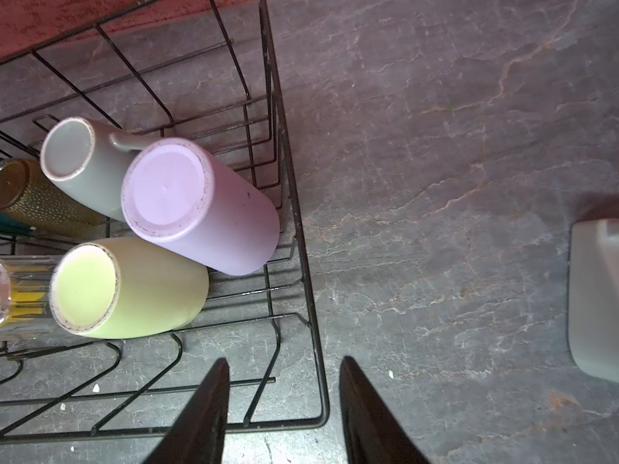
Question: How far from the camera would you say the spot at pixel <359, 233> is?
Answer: Around 11 in.

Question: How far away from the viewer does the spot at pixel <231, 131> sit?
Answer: Around 13 in.

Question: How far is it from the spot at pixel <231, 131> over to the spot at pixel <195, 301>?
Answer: Around 8 in.

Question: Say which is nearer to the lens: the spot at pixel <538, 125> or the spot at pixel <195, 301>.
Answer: The spot at pixel <195, 301>.

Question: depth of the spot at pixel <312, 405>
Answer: Around 10 in.

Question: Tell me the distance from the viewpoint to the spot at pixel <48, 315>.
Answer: Around 9 in.

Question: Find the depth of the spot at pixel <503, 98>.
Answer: Around 12 in.

